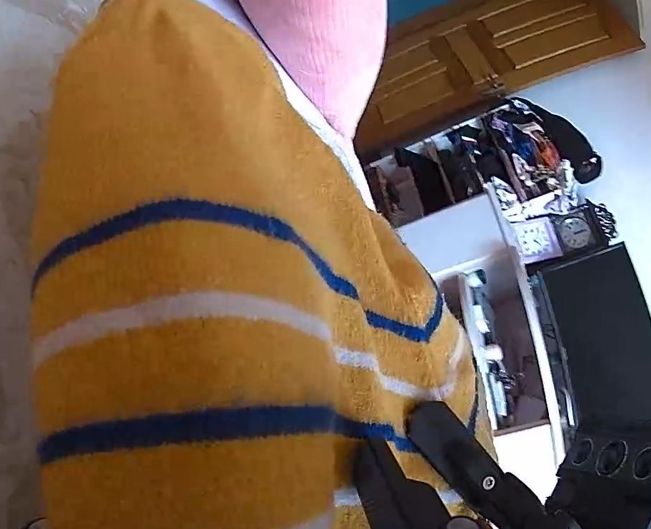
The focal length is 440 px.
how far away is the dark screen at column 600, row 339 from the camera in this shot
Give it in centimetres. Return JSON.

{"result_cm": 147.2}

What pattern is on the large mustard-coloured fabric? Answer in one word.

Stripes

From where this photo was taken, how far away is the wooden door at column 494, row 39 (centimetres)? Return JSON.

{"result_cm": 238.9}

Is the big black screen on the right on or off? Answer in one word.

Off

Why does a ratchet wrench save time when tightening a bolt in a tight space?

It lets you swing the handle back without lifting the wrench off the bolt.

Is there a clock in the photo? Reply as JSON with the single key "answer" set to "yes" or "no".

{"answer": "yes"}

